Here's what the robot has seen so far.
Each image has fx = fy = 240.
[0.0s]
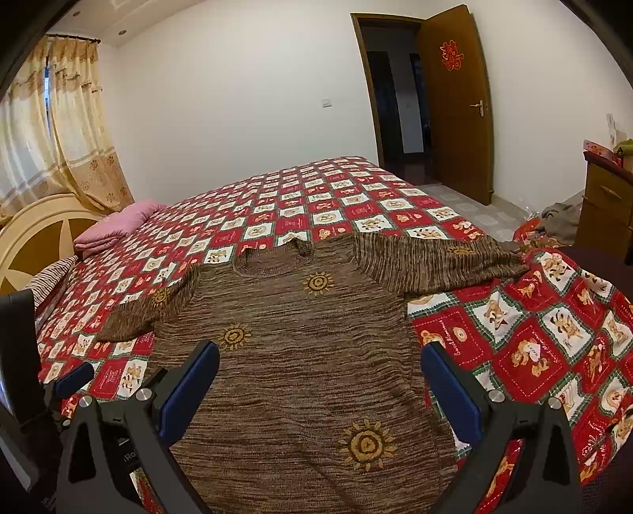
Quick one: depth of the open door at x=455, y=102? The open door at x=455, y=102 sits about 1.7 m away.
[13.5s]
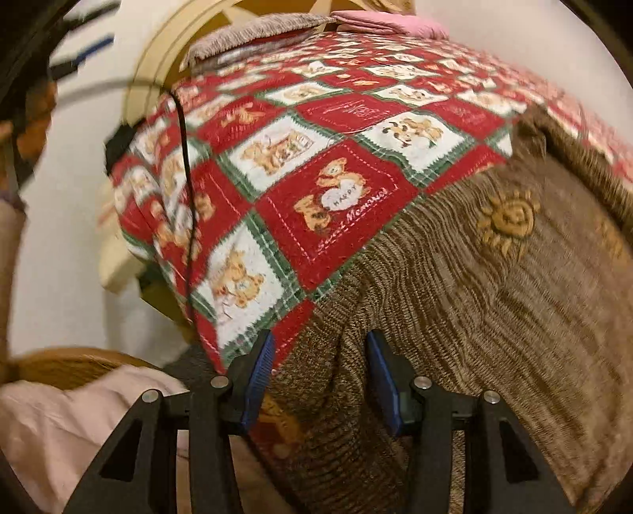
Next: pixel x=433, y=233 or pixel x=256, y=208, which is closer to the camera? That's pixel x=433, y=233.
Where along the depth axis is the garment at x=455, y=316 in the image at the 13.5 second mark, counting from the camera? I'd estimate 0.1 m.
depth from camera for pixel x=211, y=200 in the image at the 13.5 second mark 0.2 m.
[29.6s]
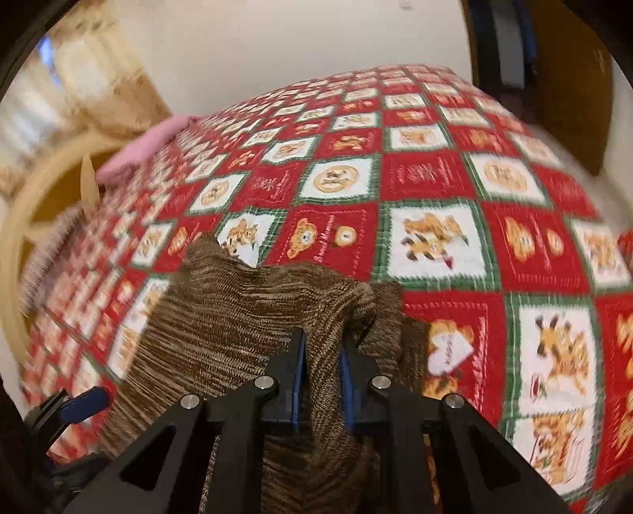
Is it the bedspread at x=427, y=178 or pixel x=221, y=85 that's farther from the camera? Pixel x=221, y=85 lies farther out.
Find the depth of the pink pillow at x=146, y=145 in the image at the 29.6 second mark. Approximately 0.9 m.
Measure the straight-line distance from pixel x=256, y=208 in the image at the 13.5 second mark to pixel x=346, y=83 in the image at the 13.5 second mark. Looks like 0.2 m.
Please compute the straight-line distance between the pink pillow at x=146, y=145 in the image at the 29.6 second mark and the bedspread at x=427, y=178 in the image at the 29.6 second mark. Close to 1.4 m.
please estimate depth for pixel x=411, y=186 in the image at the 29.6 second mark 0.2 m, roughly.
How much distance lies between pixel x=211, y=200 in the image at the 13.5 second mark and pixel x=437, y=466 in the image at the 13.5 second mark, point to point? It comes to 0.2 m.
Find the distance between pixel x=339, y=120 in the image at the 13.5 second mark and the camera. Pixel x=339, y=120 in the image at the 13.5 second mark sits about 0.2 m away.
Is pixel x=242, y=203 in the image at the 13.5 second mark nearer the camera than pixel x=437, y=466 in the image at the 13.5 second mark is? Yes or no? no
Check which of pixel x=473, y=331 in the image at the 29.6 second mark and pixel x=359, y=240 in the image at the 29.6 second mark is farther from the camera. Pixel x=359, y=240 in the image at the 29.6 second mark is further.
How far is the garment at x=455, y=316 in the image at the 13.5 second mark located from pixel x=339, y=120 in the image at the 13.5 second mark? Looks like 0.2 m.
